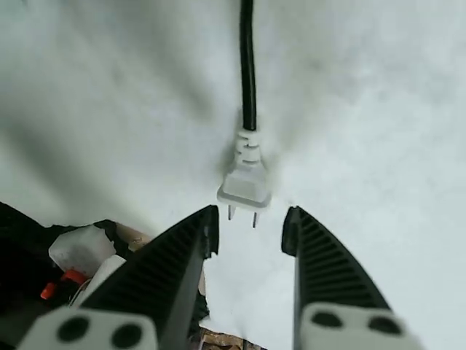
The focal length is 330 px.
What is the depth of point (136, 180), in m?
0.168
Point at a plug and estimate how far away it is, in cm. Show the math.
Pixel: (245, 189)
Opposite edges: (228, 170), (268, 184)
Apparent span = √((268 - 228)² + (184 - 170)²) = 42 px
Actual span ≈ 1.8 cm
Depth = focal length · actual span / apparent span = 330 · 1.8 / 42 = 14.1 cm
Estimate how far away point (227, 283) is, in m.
0.212
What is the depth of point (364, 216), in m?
0.138
